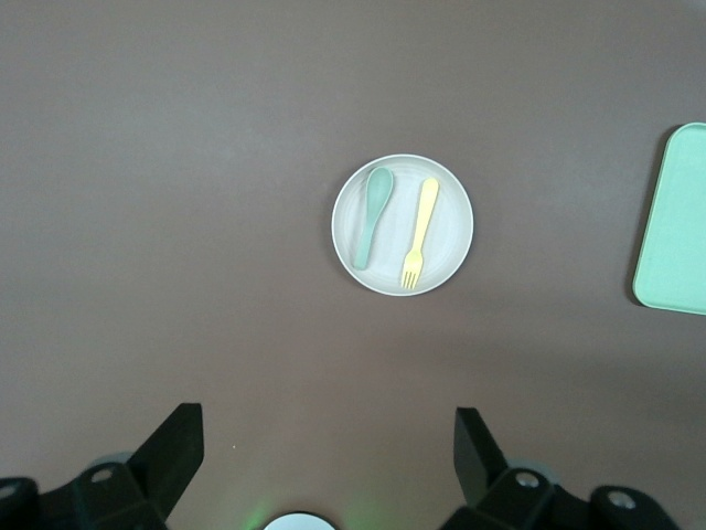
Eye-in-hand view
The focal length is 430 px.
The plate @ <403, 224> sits 63 cm from the camera.
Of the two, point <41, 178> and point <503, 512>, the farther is point <41, 178>.
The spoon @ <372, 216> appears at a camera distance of 61 cm.
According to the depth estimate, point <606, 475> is 68 cm from the camera.
